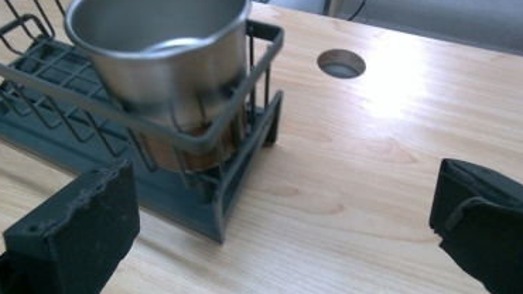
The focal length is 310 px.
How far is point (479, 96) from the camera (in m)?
0.287
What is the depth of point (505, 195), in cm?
6.7
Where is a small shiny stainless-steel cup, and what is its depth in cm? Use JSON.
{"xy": [157, 30], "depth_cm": 17.3}
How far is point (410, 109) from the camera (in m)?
0.277
